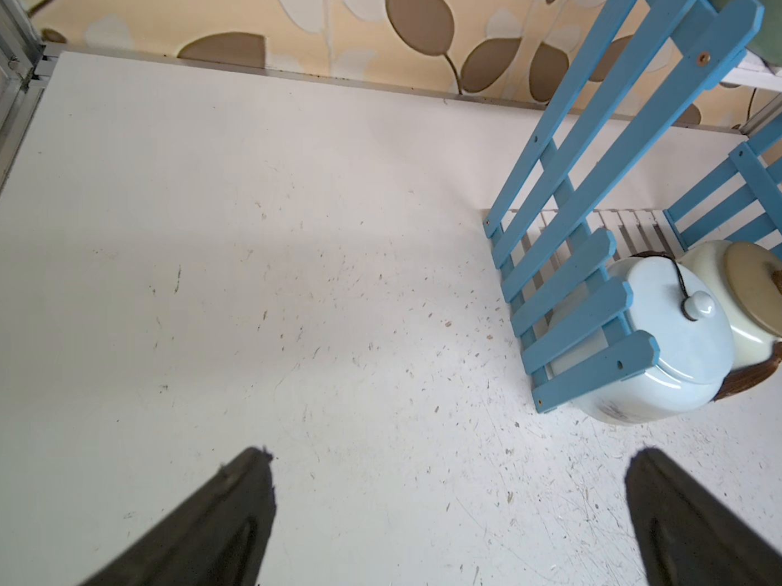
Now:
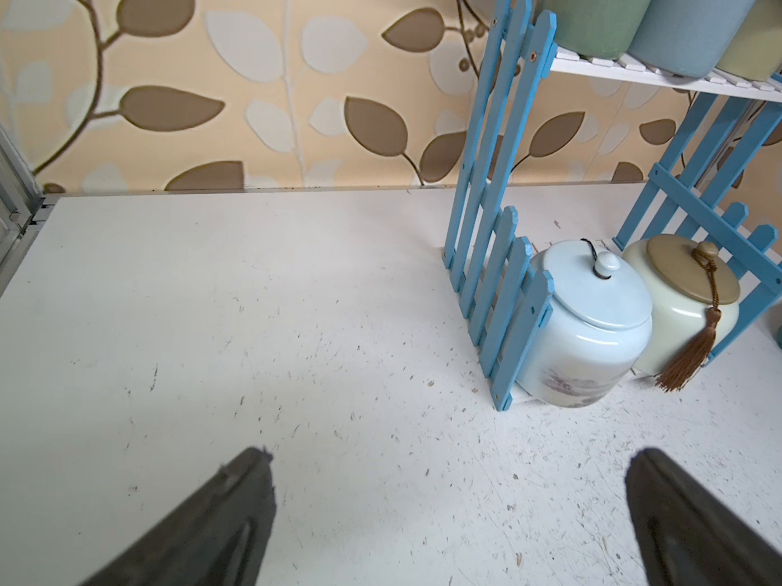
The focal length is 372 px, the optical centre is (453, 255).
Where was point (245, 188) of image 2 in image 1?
[266, 68]
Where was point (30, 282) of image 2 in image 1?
[40, 152]
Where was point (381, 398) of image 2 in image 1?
[399, 332]
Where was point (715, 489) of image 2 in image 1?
[695, 461]
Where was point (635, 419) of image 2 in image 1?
hidden
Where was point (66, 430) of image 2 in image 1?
[95, 321]
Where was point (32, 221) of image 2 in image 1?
[34, 75]
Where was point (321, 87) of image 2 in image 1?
out of view
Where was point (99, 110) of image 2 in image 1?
out of view
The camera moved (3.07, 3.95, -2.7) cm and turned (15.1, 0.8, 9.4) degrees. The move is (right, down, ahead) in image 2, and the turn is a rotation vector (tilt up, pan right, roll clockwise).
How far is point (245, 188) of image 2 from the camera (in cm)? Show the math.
In image 1: (266, 68)
Lens distortion: small, but non-square pixels can throw off triangulation
Depth by eye: about 54.4 cm
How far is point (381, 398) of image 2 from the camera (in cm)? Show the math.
In image 1: (399, 332)
Lens distortion: small, but non-square pixels can throw off triangulation
Depth by eye: about 34.9 cm
